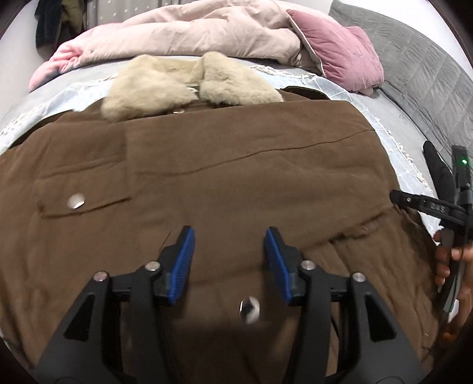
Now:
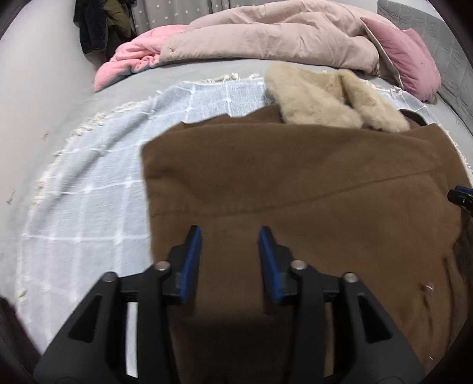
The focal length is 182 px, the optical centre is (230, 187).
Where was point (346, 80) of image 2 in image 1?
[205, 60]
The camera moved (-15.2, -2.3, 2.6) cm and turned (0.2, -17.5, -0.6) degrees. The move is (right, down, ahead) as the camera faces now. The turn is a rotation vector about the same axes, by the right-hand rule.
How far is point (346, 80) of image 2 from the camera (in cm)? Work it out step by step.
Same point in image 1: (205, 60)
Lens distortion: too large to triangulate
Depth by eye ≈ 20.6 cm
